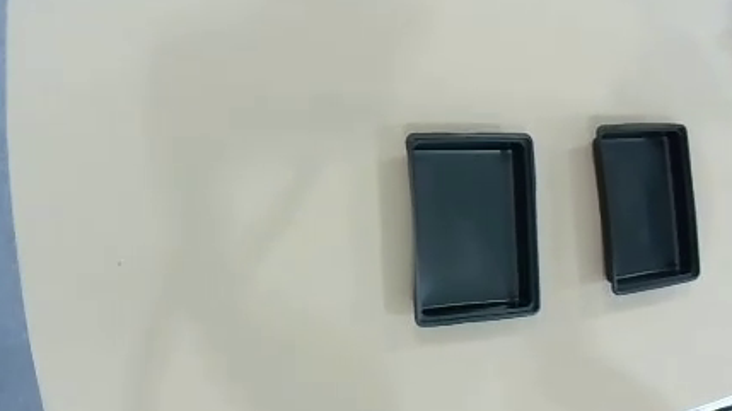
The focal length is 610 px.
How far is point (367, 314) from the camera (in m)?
0.62
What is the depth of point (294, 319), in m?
0.60
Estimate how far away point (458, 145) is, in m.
0.61
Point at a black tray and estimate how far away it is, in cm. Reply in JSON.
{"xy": [471, 179], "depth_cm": 63.0}
